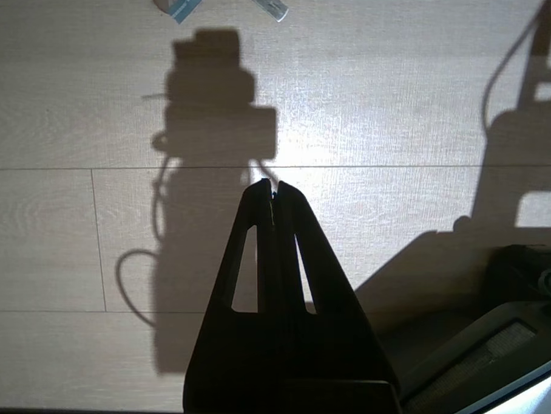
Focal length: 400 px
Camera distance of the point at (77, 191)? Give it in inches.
19.0in
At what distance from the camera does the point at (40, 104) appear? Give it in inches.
17.9in
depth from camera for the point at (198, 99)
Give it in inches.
18.4in
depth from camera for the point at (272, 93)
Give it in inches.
18.6in
